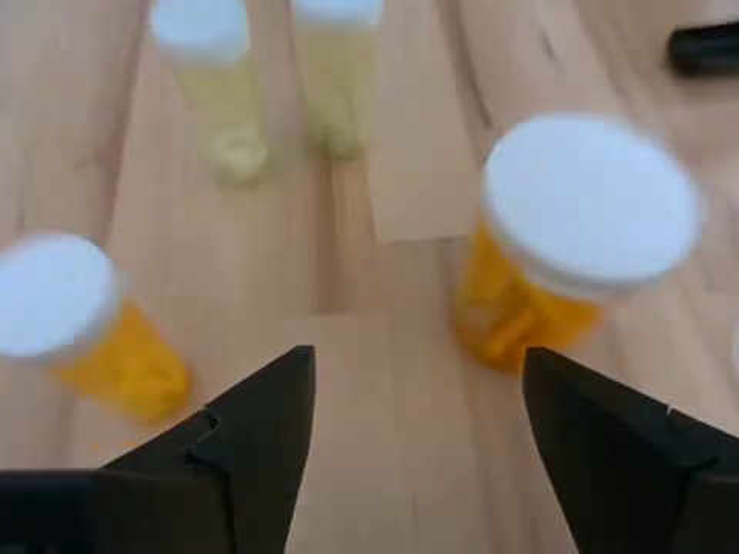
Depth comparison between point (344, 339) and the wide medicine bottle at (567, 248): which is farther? point (344, 339)
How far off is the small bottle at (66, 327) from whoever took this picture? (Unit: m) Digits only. 0.091
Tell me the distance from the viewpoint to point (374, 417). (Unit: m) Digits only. 0.145
